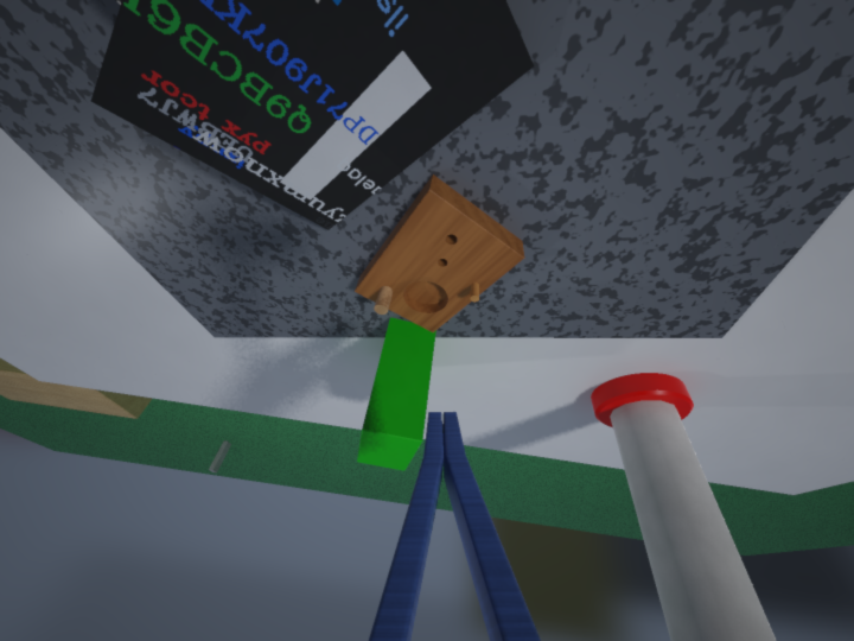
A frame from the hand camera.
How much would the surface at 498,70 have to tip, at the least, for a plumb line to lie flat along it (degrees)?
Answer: 68
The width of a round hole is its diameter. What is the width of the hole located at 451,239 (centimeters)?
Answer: 0.8
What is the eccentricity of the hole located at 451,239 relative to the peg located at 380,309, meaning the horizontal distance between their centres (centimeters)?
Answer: 6.8
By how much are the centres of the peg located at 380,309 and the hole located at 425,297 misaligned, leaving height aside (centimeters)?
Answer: 3.0
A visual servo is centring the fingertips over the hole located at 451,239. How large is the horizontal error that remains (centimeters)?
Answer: 1.3
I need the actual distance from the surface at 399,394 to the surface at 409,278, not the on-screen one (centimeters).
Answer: 9.0
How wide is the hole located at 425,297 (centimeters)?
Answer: 3.4
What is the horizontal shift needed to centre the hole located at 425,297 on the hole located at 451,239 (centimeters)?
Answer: 5.6
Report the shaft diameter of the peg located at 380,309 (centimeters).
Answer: 1.0
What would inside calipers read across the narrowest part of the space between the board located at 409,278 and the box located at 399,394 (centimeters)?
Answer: 1.4
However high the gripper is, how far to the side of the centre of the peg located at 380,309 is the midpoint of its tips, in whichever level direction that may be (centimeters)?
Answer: 6.3
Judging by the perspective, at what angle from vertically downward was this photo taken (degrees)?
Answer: 49
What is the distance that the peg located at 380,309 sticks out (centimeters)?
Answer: 2.0
